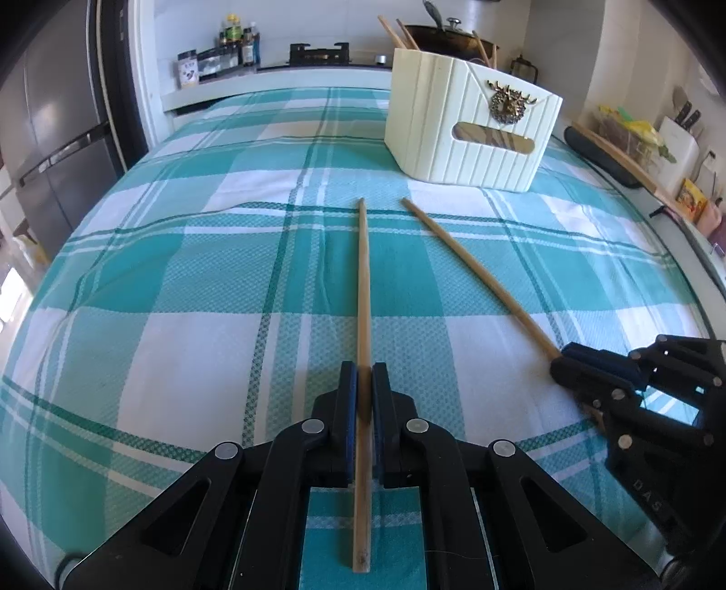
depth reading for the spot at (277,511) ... 4.6cm.
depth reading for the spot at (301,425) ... 7.8cm.
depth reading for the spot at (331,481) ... 6.6cm.
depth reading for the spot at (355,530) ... 8.2cm.
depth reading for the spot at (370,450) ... 10.4cm.
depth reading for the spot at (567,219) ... 24.4cm.
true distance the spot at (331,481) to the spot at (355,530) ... 4.3cm.
